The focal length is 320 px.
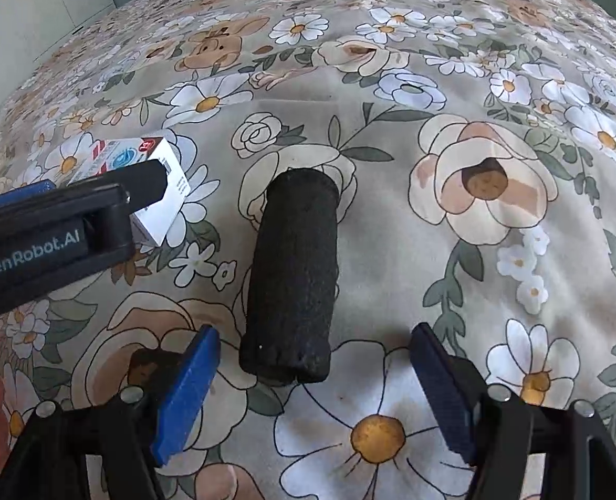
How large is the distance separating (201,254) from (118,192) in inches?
3.48

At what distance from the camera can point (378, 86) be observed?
0.201 metres

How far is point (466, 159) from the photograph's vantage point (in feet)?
0.511

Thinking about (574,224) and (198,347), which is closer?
(198,347)

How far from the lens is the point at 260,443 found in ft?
0.354

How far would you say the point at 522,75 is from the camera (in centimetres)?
20.3

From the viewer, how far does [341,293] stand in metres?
0.134

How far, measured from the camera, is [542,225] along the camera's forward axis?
0.436 feet

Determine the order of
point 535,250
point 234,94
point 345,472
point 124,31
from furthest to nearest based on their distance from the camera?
point 124,31, point 234,94, point 535,250, point 345,472

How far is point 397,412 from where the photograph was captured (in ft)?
0.350

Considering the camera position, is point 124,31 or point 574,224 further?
point 124,31

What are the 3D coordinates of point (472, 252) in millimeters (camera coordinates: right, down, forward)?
(74, 1, 133)

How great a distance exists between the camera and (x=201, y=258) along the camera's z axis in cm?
15.4

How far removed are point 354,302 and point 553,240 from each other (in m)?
0.108

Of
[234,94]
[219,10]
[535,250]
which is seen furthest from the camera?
[219,10]

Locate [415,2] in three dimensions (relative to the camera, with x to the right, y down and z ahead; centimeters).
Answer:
(14.8, -34.6, 33.4)

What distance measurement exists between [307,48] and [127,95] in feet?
0.645

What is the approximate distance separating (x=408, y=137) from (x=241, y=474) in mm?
182

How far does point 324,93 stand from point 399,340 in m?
0.166

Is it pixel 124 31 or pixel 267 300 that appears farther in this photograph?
pixel 124 31

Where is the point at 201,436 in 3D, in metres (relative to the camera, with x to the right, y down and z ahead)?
(-0.043, 0.075, 0.110)

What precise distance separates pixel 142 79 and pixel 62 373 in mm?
308

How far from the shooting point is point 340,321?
0.129 meters
